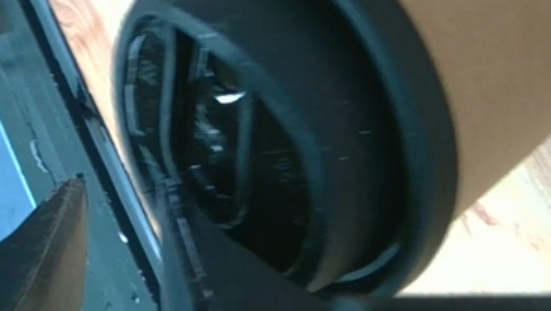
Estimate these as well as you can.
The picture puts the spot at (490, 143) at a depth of 132 millimetres.
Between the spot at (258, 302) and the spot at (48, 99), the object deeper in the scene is the spot at (48, 99).
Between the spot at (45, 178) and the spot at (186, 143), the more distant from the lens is the spot at (45, 178).
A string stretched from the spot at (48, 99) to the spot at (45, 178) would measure 70 millimetres.
